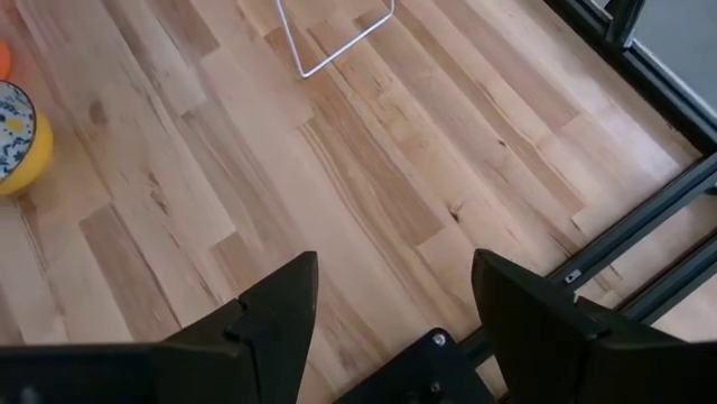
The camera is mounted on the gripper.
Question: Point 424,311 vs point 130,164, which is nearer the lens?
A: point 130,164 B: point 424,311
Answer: B

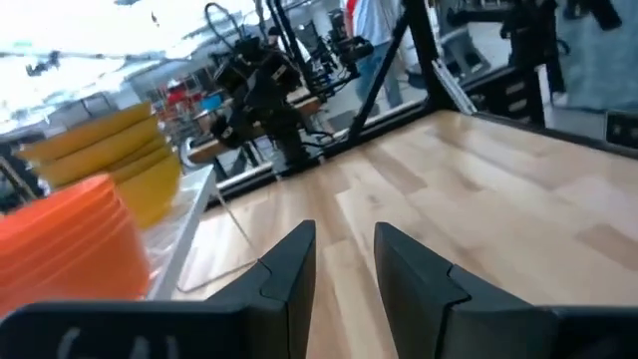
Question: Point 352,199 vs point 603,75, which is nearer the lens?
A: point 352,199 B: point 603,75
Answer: A

